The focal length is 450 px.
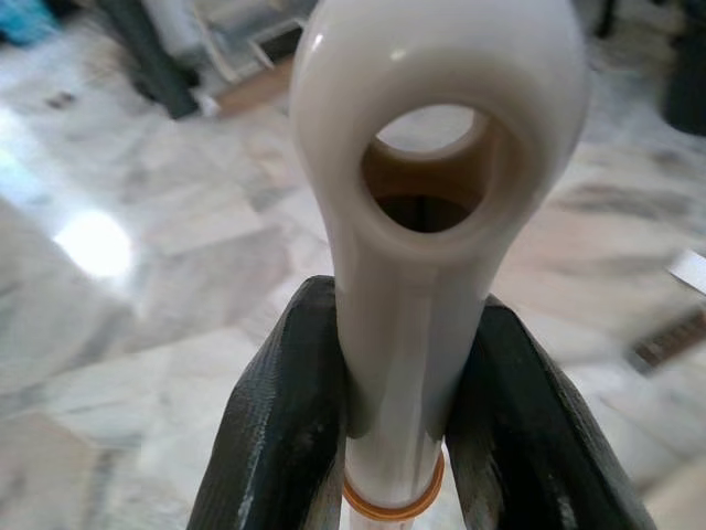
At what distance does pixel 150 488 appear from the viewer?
2.793 ft

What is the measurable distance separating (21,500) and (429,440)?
113.9 cm

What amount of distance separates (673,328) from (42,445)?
50.62 inches

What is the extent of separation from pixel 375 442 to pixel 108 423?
3.498 ft

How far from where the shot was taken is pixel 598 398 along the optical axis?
822mm

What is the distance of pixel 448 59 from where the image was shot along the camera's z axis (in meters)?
0.058

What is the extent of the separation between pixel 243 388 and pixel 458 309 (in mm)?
32

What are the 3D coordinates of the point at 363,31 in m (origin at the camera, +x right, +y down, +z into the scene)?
(0.001, -0.031, 0.059)

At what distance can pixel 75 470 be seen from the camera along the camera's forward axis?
0.902m

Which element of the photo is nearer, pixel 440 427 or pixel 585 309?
pixel 440 427

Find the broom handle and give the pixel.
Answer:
[424,198]

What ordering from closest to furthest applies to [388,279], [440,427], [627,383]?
1. [388,279]
2. [440,427]
3. [627,383]

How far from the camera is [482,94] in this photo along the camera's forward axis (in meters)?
0.061

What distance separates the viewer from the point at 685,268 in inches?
34.98

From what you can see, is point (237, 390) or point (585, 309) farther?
point (585, 309)

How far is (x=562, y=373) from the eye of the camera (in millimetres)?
68

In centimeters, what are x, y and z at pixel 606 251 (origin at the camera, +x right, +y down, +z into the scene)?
(52.5, -2.8, 94.9)

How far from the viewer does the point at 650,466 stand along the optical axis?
0.787m
